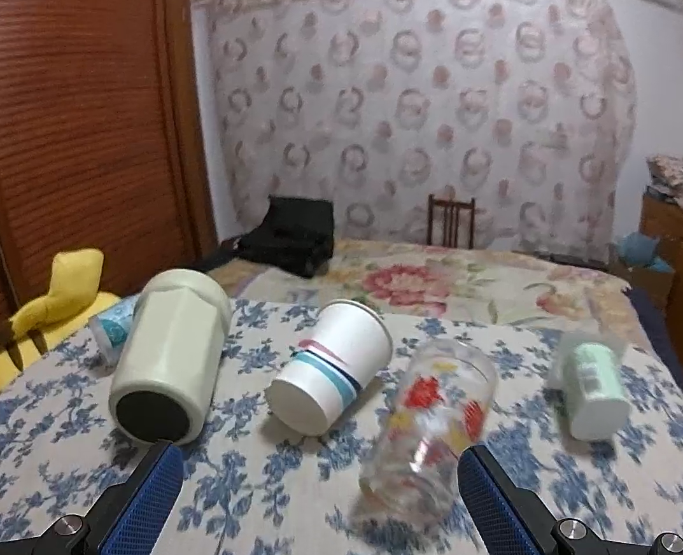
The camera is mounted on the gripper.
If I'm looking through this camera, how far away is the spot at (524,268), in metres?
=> 1.227 metres.
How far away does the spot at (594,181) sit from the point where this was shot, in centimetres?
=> 168.2 centimetres.
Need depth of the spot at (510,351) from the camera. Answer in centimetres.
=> 34.2 centimetres.
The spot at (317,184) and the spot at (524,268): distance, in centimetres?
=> 128.6 centimetres.
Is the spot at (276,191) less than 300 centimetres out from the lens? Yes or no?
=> Yes.
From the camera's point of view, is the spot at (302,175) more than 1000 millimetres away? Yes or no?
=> Yes.
